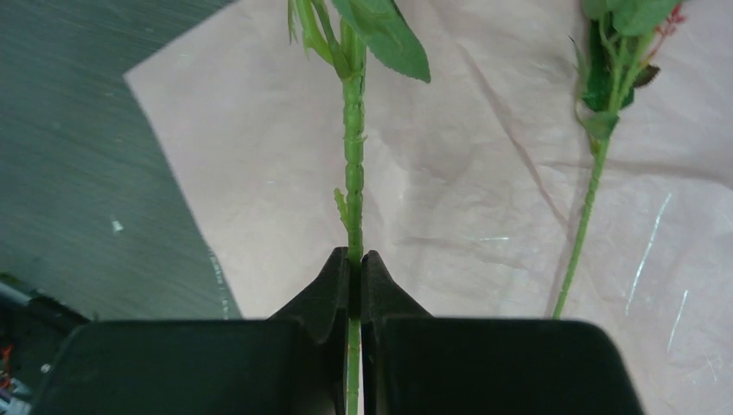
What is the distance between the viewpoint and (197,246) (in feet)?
1.131

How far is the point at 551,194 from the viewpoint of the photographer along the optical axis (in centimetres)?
28.1

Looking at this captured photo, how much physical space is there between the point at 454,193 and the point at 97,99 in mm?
350

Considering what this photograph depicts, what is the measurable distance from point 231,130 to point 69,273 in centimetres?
22.9

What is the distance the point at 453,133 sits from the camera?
0.961ft

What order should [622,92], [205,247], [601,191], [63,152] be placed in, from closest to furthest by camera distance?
[622,92], [601,191], [205,247], [63,152]

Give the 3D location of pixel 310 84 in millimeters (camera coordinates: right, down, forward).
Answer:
(-43, -107, 313)

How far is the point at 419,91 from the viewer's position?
296 mm

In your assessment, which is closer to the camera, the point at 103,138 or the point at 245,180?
the point at 245,180

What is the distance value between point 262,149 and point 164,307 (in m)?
0.180

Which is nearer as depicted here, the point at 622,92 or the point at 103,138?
the point at 622,92

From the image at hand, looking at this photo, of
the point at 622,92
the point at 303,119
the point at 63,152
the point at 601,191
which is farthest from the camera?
the point at 63,152

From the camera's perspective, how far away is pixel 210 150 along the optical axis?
338 mm

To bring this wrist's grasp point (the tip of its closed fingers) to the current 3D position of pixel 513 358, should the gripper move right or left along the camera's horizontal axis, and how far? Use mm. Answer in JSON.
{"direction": "right", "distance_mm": 16}

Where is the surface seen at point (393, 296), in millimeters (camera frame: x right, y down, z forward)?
(8, 21, 94)

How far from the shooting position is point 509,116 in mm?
285

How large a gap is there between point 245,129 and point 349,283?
26.2 centimetres

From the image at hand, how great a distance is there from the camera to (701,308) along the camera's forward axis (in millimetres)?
262

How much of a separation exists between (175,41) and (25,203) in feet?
0.770

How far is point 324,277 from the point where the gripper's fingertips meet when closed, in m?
0.041

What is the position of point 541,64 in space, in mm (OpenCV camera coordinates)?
(135, -111, 279)

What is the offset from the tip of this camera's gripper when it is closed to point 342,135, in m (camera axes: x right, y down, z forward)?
(-0.013, -0.081, 0.159)

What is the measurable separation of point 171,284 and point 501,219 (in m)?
0.302

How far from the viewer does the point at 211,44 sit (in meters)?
0.333

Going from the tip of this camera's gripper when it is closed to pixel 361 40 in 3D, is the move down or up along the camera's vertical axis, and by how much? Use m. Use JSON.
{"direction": "up", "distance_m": 0.060}

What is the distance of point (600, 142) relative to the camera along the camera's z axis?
0.851 feet

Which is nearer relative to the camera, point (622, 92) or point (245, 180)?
point (622, 92)
